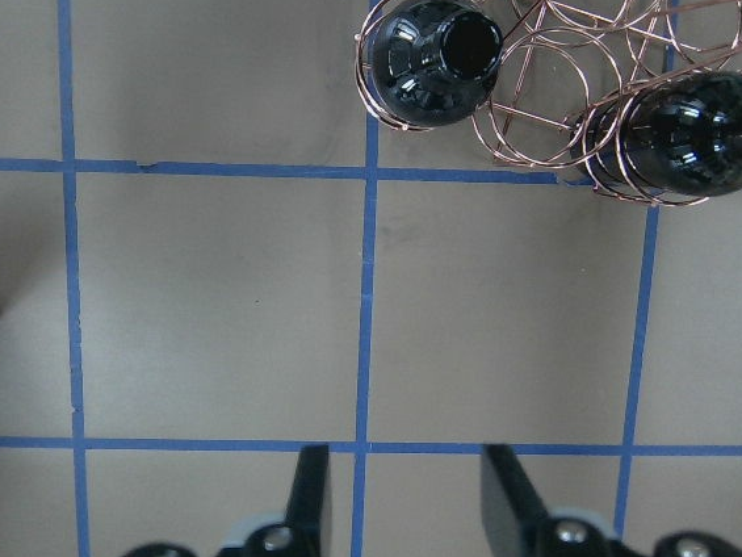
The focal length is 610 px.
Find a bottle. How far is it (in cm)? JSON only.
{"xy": [434, 51], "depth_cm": 25.0}
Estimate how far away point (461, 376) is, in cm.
52.9
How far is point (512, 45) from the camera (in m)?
0.488
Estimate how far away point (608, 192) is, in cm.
45.9
